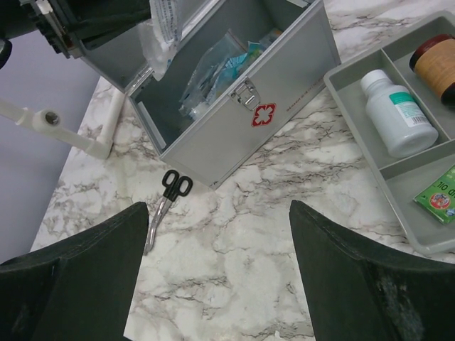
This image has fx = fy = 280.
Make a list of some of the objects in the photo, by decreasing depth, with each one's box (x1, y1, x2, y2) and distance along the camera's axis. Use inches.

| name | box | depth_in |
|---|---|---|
| black handled scissors | [144, 170, 193, 256] | 18.3 |
| clear plastic bag | [259, 28, 282, 49] | 17.8 |
| clear plastic bag | [180, 31, 246, 119] | 17.2 |
| metal first aid box | [85, 0, 340, 188] | 14.1 |
| gray plastic tray | [324, 11, 455, 254] | 11.6 |
| brown jar | [410, 34, 455, 107] | 11.1 |
| white pill bottle | [360, 70, 439, 158] | 10.6 |
| green packet | [414, 165, 455, 224] | 10.0 |

